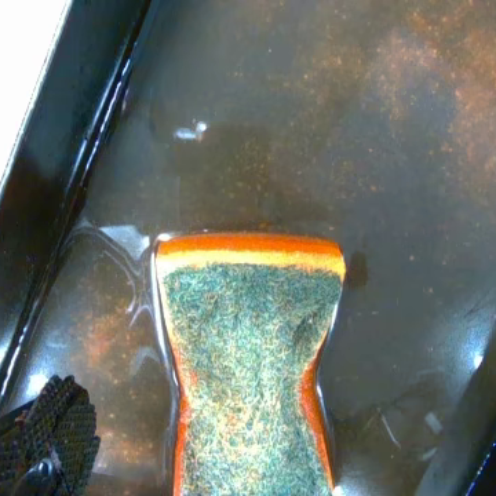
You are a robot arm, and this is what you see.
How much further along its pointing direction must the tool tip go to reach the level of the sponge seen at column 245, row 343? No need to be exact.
For the fingertips to be even with the sponge seen at column 245, row 343, the arm must advance 0.03 m.
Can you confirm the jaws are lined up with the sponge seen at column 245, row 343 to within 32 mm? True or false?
True.
